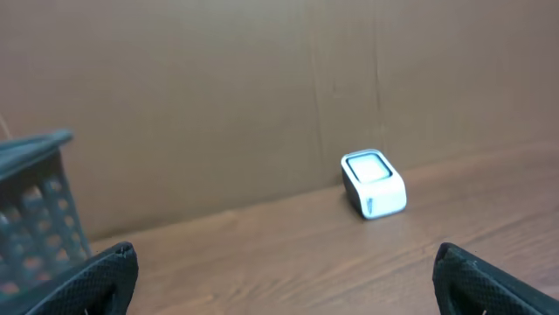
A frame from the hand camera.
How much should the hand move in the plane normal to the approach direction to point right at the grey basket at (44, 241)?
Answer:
Left: 10.5 inches, down: 6.0 inches.
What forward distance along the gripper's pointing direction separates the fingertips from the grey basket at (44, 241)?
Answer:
6.8 inches.
